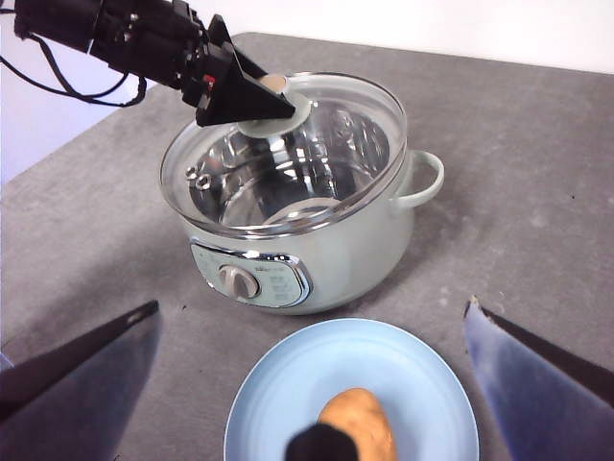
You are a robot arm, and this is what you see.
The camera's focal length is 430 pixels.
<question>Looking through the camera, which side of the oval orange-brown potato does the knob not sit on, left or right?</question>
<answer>right</answer>
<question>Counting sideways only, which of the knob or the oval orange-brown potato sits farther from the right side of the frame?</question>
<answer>the knob</answer>
